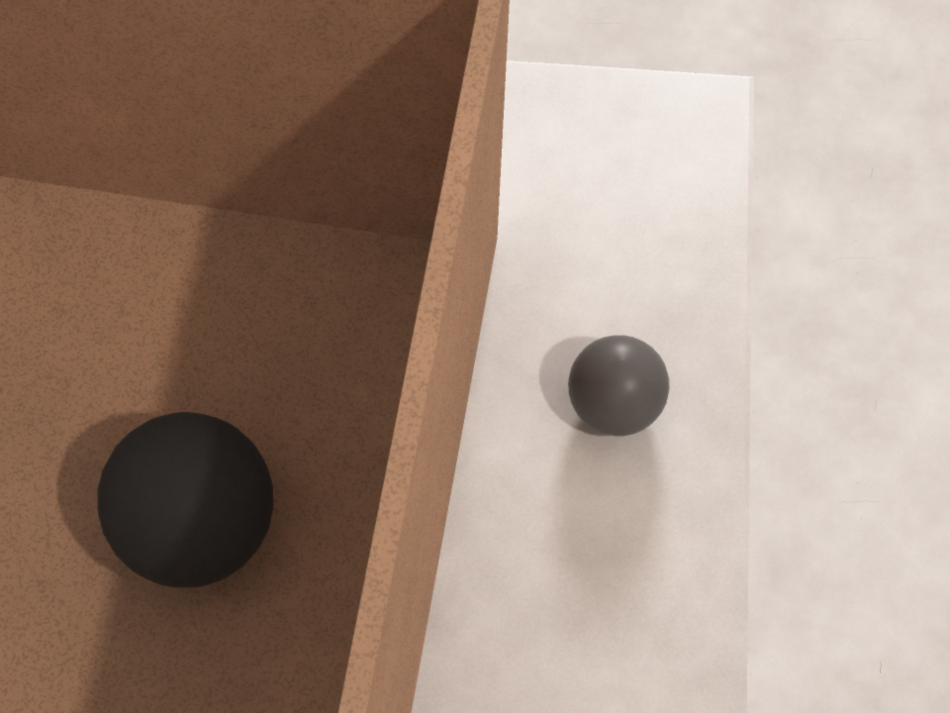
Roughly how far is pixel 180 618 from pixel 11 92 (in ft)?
0.615

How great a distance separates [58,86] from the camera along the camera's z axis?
73.5cm

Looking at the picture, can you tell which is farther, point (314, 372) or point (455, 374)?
point (314, 372)

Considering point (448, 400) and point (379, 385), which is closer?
point (448, 400)

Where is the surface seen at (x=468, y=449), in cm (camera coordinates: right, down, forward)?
(-0.2, 3.2, 75.3)

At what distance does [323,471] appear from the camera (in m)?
0.745

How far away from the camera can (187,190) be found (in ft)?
2.570

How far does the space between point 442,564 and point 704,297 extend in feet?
0.454

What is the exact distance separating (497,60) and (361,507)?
172mm

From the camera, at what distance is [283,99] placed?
720mm

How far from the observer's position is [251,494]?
0.693m

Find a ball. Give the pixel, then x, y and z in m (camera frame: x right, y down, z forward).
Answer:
(185, 499), at (-0.090, 0.045, 0.681)

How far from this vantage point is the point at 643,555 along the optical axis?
2.417 feet

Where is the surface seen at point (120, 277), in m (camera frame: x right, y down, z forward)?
(-0.126, -0.028, 0.778)

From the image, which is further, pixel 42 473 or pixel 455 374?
pixel 42 473

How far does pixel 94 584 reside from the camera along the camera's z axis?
2.380 ft

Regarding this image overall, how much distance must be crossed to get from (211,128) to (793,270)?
34.72 inches

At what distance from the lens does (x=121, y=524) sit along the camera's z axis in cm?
68.8
